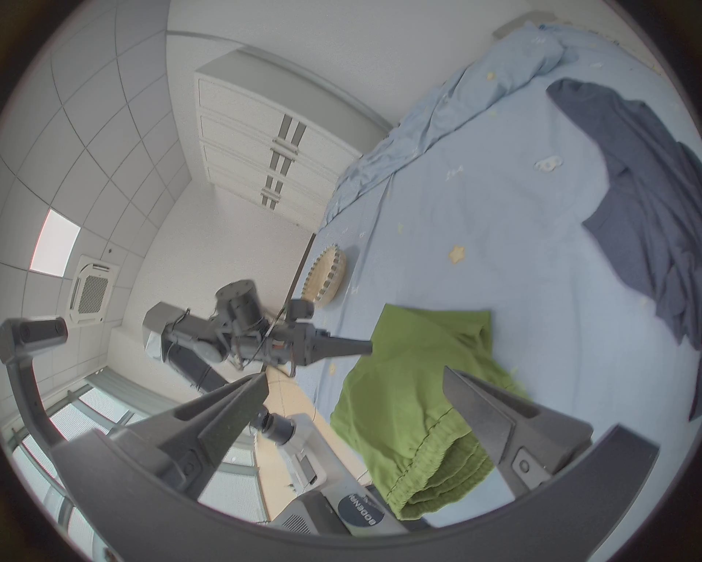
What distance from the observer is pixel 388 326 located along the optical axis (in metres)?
0.350

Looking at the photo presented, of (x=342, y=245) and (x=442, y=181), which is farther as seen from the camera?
(x=342, y=245)

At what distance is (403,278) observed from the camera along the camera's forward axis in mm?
416

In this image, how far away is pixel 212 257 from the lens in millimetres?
3052

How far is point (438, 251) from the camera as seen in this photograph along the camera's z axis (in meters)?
0.354

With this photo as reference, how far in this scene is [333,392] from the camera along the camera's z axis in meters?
0.453

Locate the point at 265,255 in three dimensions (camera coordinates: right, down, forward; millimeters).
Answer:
(-1630, -514, 3483)

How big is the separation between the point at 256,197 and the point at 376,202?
2.150m

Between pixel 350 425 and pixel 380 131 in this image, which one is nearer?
pixel 350 425

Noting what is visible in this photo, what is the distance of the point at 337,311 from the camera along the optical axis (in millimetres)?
625

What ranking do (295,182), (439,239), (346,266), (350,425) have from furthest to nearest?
1. (295,182)
2. (346,266)
3. (439,239)
4. (350,425)

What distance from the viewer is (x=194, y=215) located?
9.537 feet

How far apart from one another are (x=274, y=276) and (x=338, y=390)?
11.382 ft

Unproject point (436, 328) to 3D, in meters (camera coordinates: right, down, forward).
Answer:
(0.126, 0.068, 0.258)

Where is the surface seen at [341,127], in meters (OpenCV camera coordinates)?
(-0.066, -1.164, 1.191)

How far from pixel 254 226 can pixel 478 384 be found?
3983 millimetres

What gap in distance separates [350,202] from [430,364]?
3.173 feet

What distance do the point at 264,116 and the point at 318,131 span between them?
0.455 m

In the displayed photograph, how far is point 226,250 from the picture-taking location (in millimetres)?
3168

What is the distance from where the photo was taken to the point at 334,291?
24.84 inches

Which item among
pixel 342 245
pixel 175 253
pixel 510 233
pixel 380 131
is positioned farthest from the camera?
pixel 175 253

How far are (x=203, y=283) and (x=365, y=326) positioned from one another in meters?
3.723

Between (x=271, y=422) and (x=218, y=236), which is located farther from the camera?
(x=218, y=236)
